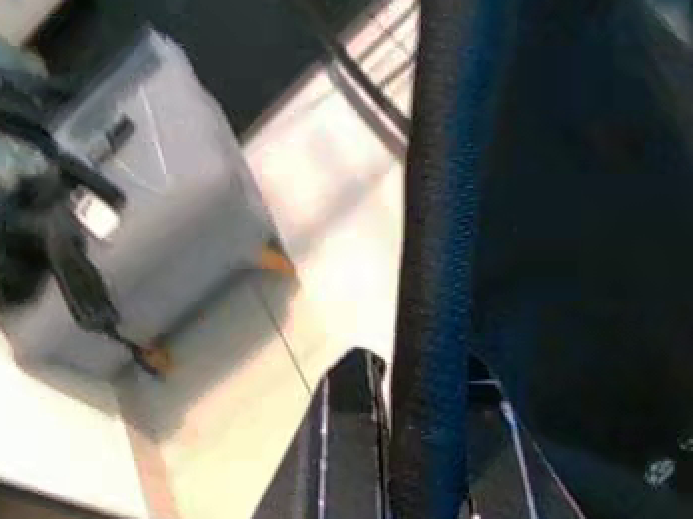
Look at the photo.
Q1. The spot at pixel [458, 332] — depth?
A1. 7.8 cm

Q2. Tell me how far into the scene the spot at pixel [542, 482] sits, measured from the camera.
A2. 7.6 cm

Q3. How long would a straight line from the spot at pixel [536, 484] to the spot at pixel [462, 386] be?
A3. 1.1 cm

